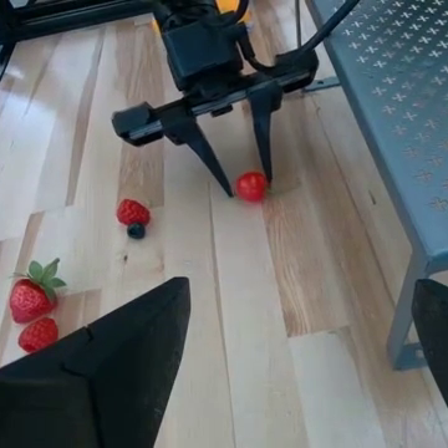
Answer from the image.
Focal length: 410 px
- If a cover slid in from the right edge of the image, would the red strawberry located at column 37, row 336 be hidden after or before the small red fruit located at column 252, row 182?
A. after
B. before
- A
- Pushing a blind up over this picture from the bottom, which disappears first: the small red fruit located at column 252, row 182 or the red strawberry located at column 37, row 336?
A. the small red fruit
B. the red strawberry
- B
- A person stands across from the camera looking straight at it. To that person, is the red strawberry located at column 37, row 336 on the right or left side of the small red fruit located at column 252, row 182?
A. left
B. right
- B
